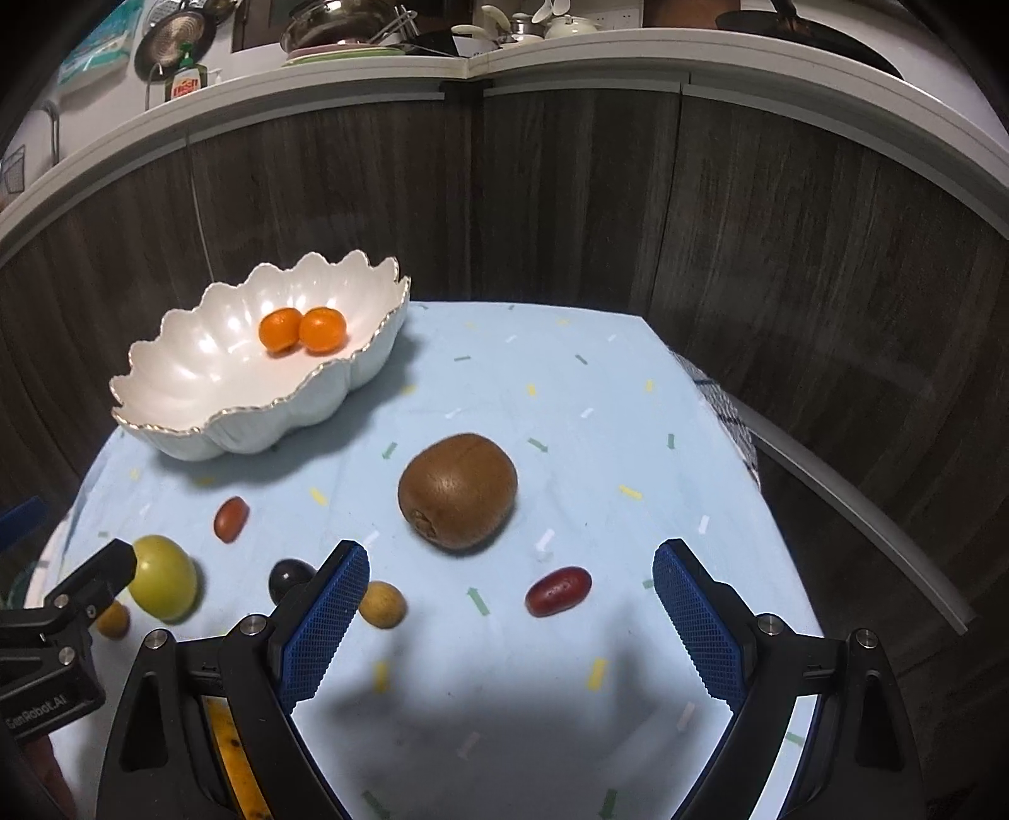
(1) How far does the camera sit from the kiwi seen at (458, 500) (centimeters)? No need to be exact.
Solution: 17 centimeters.
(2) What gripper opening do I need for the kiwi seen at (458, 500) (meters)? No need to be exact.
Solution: 0.06 meters.
